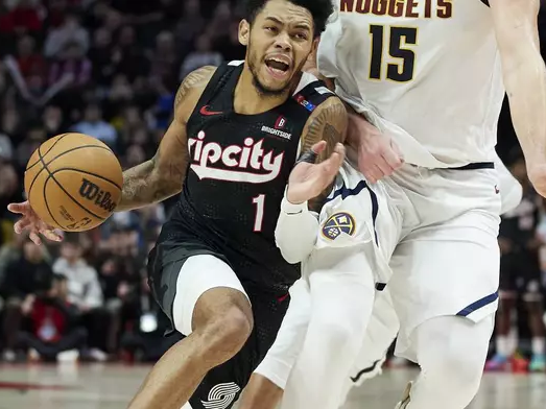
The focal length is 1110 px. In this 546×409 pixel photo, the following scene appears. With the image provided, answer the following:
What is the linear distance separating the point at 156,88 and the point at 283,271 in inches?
450

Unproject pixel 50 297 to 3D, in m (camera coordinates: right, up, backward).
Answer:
(-2.54, -1.07, -12.74)

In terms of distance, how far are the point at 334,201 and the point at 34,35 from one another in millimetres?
13980

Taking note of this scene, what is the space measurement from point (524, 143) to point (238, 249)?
1.50 m

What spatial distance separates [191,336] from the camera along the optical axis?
14.8 feet

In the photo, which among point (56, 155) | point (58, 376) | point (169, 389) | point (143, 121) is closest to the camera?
point (169, 389)

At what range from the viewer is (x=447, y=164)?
4815 millimetres

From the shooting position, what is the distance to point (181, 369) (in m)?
4.41

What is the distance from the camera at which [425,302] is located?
4.57 m

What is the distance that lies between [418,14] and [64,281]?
8.76 m

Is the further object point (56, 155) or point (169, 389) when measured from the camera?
point (56, 155)

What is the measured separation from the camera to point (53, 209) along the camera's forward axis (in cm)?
512

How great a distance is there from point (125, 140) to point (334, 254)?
36.2 feet

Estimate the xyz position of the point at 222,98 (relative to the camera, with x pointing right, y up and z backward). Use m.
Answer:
(-0.23, 0.49, -5.13)

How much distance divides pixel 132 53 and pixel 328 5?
12.3 meters

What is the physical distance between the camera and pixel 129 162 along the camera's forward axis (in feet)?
47.1

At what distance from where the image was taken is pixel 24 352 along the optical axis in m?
12.7

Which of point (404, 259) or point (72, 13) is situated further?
point (72, 13)

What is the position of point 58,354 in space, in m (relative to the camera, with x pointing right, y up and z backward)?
(-2.46, -1.72, -12.80)

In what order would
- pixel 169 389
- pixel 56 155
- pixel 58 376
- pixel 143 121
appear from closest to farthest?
1. pixel 169 389
2. pixel 56 155
3. pixel 58 376
4. pixel 143 121

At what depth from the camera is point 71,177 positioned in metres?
5.08

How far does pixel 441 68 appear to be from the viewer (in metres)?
4.73
